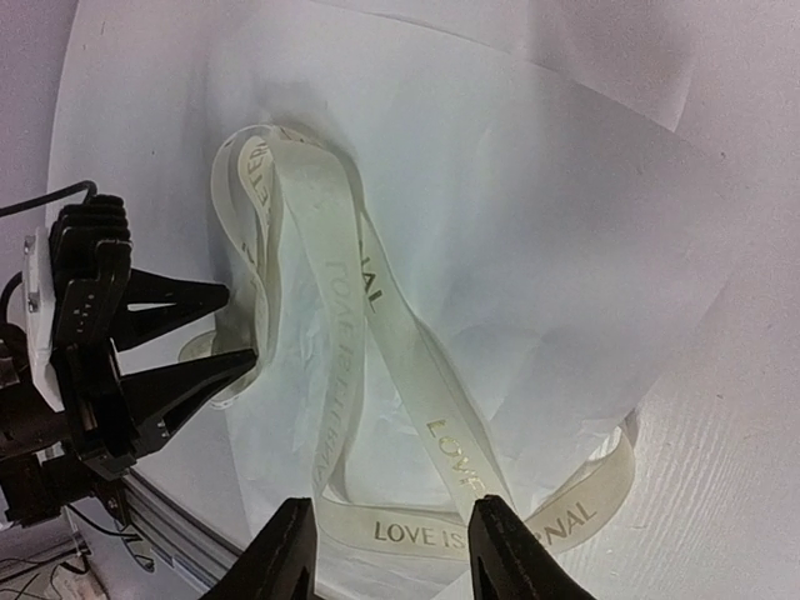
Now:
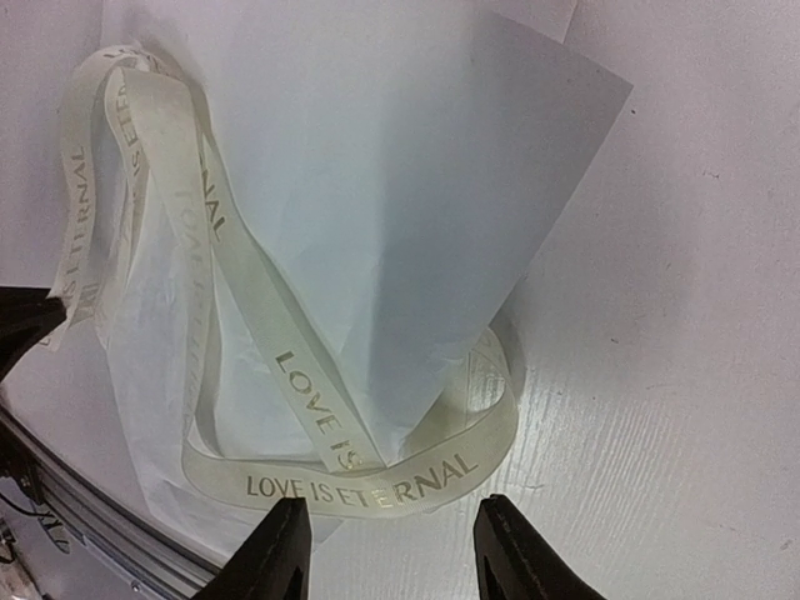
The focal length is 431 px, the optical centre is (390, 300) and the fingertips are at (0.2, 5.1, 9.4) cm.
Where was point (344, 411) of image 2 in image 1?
[489, 473]
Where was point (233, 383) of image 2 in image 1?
[371, 439]
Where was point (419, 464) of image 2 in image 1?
[548, 515]
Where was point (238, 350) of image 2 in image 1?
[381, 411]
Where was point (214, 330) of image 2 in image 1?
[359, 392]
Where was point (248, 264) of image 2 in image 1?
[405, 336]
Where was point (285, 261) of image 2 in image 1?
[445, 338]
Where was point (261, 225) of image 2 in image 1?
[422, 302]
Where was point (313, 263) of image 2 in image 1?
[472, 341]
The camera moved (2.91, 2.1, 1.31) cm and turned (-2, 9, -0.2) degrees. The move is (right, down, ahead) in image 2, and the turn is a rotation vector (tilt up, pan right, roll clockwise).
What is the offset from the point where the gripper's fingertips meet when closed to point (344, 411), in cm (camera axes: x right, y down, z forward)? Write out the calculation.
Same point in image 1: (489, 473)
Lens distortion: too large to triangulate
Estimated depth ≈ 14.6 cm
Right of the camera = (x - centre x) × depth / focal length = (344 - 390) × 14.6 / 431 = -1.6 cm
Down from the camera = (y - centre y) × depth / focal length = (411 - 300) × 14.6 / 431 = 3.8 cm
From the fingertips = (right, down, depth) - fingertips = (-1.6, 3.8, 14.6) - (0.2, 5.1, 9.4) = (-1.8, -1.3, 5.2) cm
If I closed now, would that point be between the fingertips? no
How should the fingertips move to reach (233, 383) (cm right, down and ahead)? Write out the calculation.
Same point in image 1: (371, 439)
Lens distortion: too large to triangulate
Estimated depth ≈ 17.2 cm
Right of the camera ≈ -6.7 cm
Down from the camera ≈ 3.5 cm
From the fingertips = (right, down, depth) - fingertips = (-6.7, 3.5, 17.2) - (0.2, 5.1, 9.4) = (-6.9, -1.6, 7.8) cm
If I closed now, would that point be between the fingertips? no
